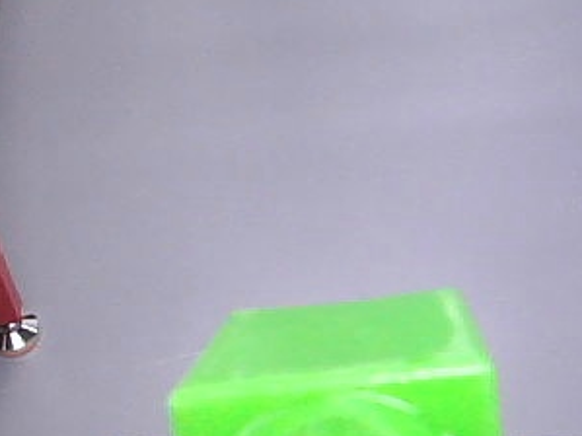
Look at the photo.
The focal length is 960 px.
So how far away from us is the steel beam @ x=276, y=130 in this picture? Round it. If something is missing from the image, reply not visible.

not visible

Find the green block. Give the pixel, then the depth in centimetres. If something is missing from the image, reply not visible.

x=331, y=392, 10 centimeters

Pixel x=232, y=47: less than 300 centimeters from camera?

yes

